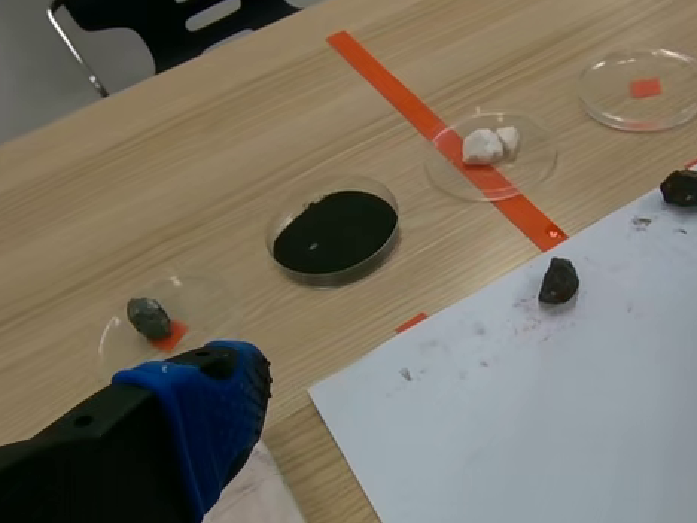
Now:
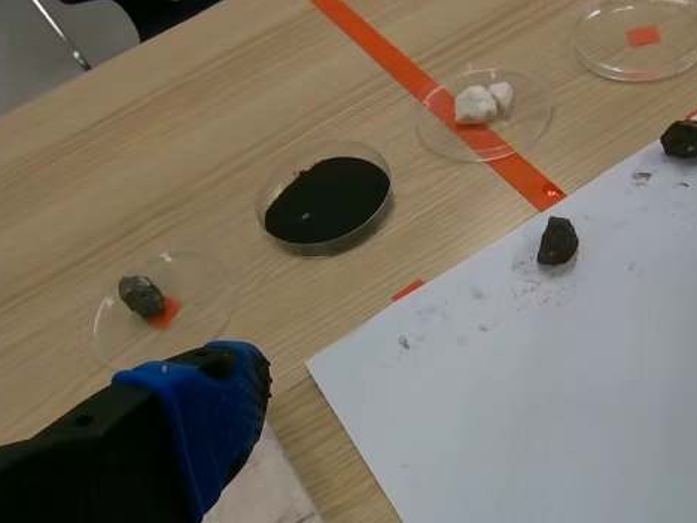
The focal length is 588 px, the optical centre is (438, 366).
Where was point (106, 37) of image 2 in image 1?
[123, 64]
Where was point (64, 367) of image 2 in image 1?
[68, 385]
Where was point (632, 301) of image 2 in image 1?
[630, 342]
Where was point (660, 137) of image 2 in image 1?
[660, 185]
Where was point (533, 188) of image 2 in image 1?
[536, 229]
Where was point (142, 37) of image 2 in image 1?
[158, 68]
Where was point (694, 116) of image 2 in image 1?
[692, 167]
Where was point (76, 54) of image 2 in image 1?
[93, 78]
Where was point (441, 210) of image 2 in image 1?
[446, 247]
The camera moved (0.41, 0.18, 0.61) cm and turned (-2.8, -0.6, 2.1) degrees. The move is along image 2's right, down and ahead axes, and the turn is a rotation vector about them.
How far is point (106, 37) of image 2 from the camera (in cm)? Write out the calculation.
Match in image 1: (123, 64)
Lens distortion: small
Corrected for the turn = (123, 64) rotated by (2.8, 0.6, -2.1) degrees = (111, 41)
Disparity in x = 111 - 106 = 5 px, too small to triangulate
Depth by eye ~ 97.7 cm
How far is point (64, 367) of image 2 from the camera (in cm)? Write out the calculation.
Match in image 1: (68, 385)
Lens distortion: small
Corrected for the turn = (68, 385) rotated by (2.8, 0.6, -2.1) degrees = (77, 370)
Disparity in x = 77 - 64 = 13 px
Pixels from centre = 77 - 438 = -361 px
Depth = (focal length * move right - pixels from centre * move ahead) / disparity = (588 * 0.41 - (-361) * 0.61) / 13 = (241.08 - (-220.21)) / 13 = 461.29 / 13 = 35.5 cm
